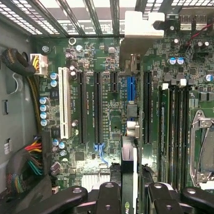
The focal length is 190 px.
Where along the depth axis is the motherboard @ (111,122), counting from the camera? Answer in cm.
24
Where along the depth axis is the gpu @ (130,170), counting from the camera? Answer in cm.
13
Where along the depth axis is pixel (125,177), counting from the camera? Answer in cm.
13
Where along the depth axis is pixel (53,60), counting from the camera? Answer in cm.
24
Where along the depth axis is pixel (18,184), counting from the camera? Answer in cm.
18
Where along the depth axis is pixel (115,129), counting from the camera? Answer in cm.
24
